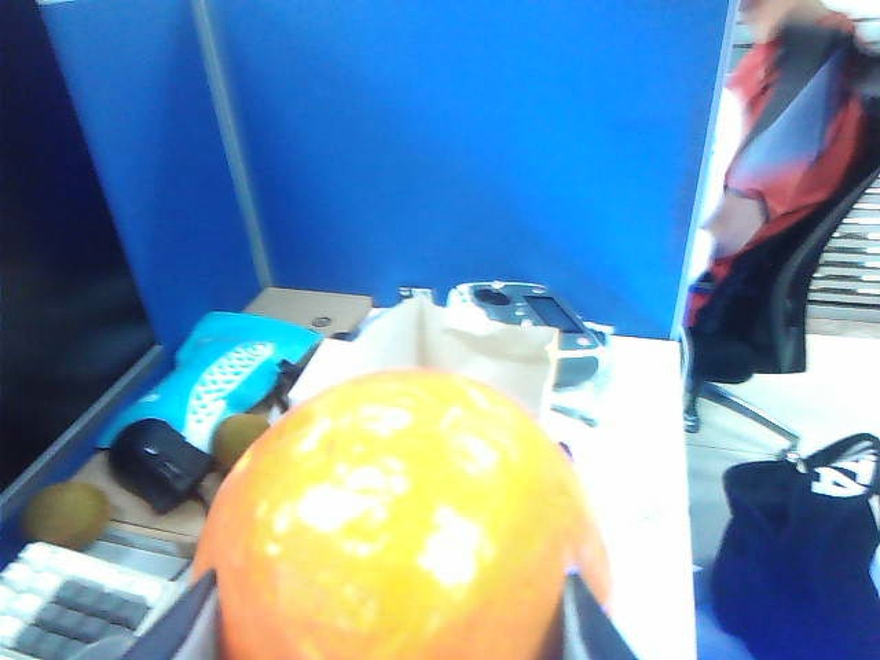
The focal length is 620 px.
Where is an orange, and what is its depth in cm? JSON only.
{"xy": [404, 519], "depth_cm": 8.5}
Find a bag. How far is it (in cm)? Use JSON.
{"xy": [792, 585], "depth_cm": 107.5}
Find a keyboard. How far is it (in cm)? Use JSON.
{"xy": [65, 598], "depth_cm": 50.0}
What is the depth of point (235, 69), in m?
0.79
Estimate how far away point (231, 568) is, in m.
0.09
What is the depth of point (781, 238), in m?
1.22
